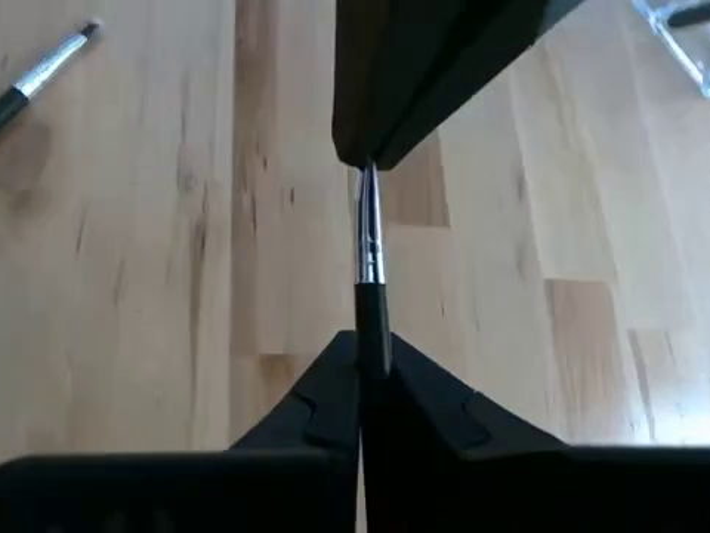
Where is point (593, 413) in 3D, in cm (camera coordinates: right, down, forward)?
(9.5, 5.9, 19.7)

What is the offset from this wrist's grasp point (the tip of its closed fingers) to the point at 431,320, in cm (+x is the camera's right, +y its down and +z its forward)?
(2.4, 0.1, 6.8)

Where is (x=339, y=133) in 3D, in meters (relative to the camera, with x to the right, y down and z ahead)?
(-0.003, -0.026, 0.095)

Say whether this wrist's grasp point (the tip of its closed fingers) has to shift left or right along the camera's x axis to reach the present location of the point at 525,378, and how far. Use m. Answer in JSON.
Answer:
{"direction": "right", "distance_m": 0.061}

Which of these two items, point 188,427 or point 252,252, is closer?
point 188,427

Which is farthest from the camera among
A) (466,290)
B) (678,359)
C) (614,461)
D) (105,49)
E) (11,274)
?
(678,359)

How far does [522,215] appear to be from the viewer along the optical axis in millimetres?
211

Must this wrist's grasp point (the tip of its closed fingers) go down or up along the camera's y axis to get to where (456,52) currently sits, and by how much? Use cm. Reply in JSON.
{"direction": "up", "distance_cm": 5.3}

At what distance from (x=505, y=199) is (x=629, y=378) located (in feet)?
0.304

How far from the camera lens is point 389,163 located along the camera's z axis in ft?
0.312

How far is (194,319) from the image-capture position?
0.469ft

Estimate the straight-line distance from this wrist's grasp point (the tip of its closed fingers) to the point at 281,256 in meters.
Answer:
0.062

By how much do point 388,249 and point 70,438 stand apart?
0.116 metres

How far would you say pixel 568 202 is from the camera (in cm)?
22.6

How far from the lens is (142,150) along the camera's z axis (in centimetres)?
15.0

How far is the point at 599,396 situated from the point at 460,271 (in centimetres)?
7.8

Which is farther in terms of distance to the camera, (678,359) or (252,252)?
(678,359)

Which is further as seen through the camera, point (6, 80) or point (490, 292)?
point (490, 292)

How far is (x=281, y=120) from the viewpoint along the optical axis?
0.573 ft

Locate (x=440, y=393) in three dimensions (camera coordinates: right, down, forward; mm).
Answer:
(13, 20, 76)

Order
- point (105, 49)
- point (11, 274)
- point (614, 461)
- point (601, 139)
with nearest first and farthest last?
point (614, 461)
point (11, 274)
point (105, 49)
point (601, 139)

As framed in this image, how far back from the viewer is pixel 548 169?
0.741 feet

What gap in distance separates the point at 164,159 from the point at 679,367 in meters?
0.235

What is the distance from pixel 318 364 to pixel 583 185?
194mm

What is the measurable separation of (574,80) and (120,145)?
0.221 metres

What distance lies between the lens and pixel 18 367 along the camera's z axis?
4.75 inches

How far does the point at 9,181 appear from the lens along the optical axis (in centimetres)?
13.2
